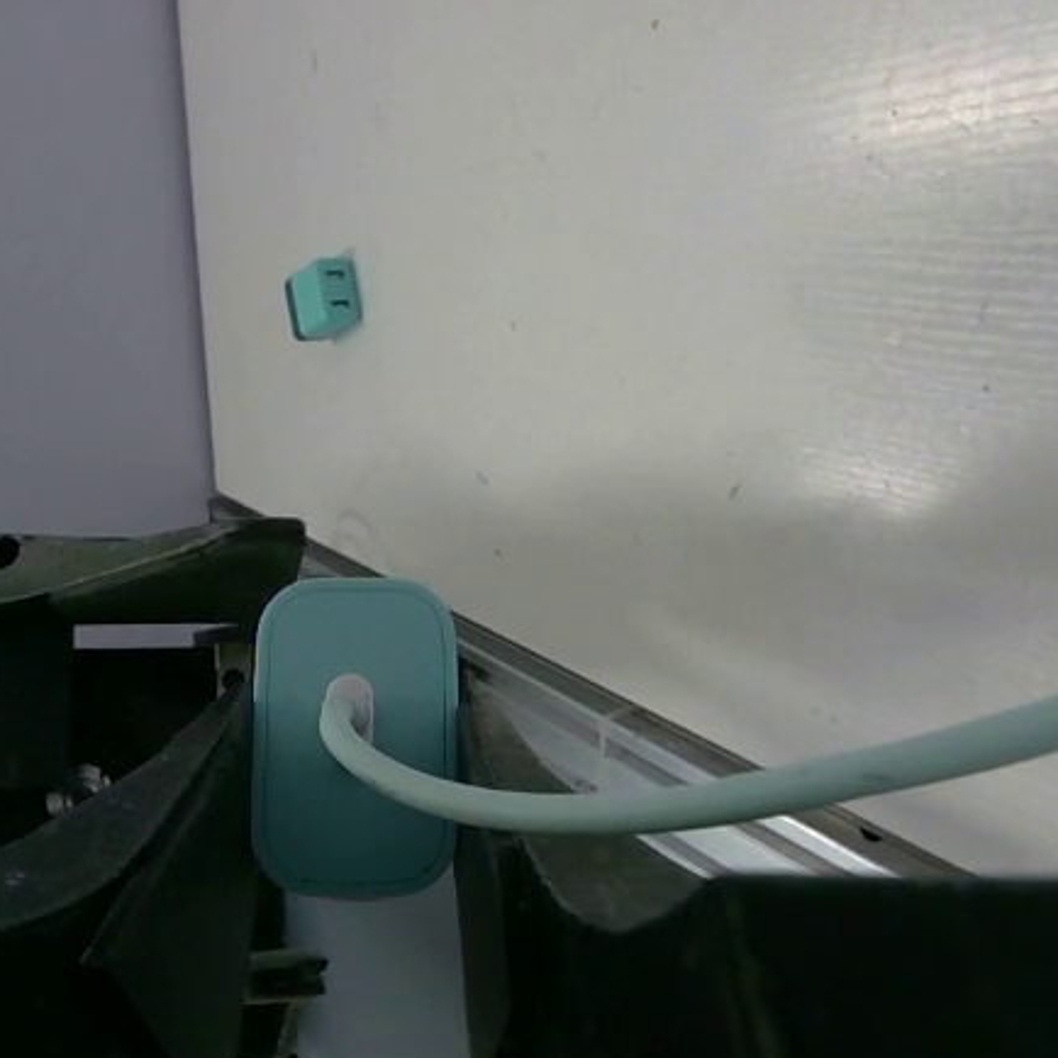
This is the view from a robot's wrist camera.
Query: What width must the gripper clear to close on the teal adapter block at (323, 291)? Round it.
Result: Looks like 2 inches.
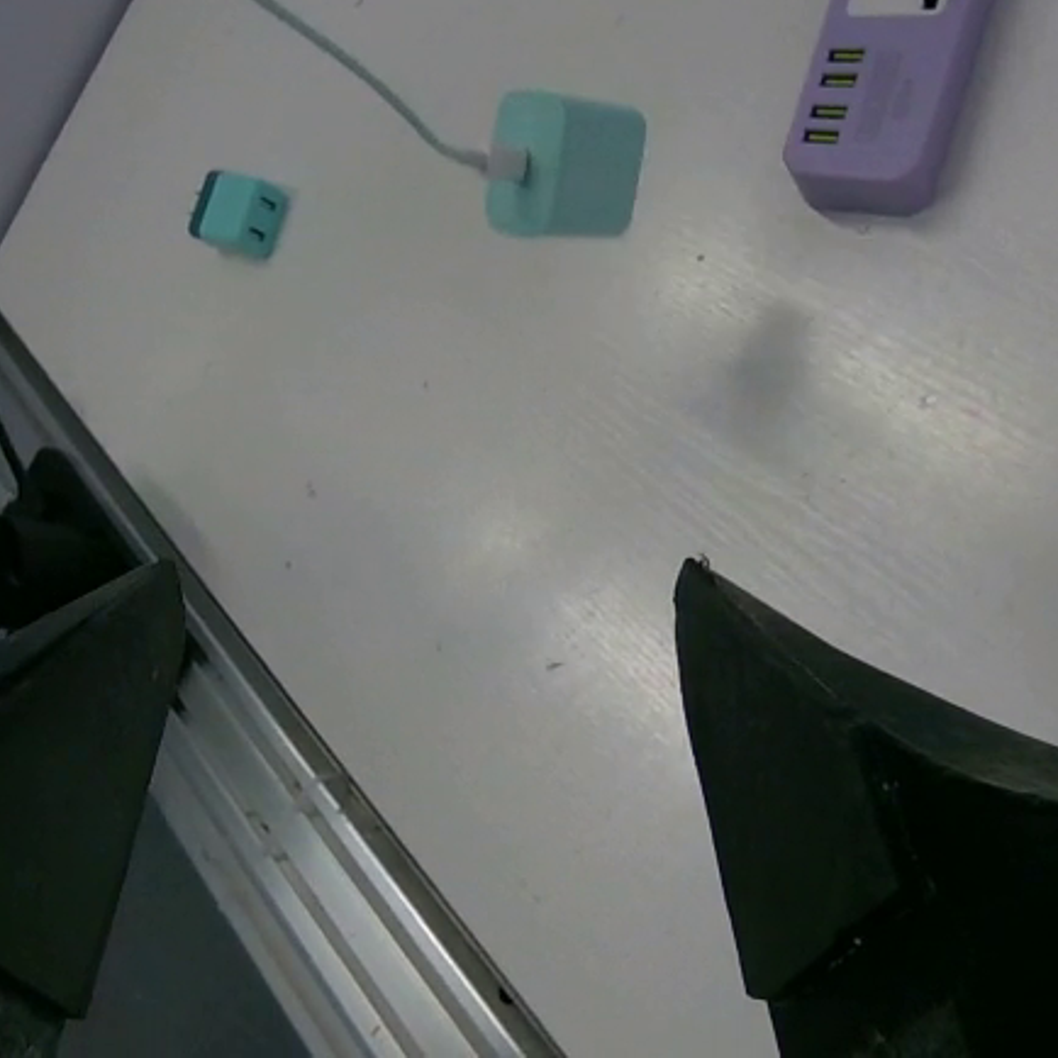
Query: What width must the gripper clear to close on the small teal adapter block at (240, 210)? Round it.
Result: Looks like 2 inches.
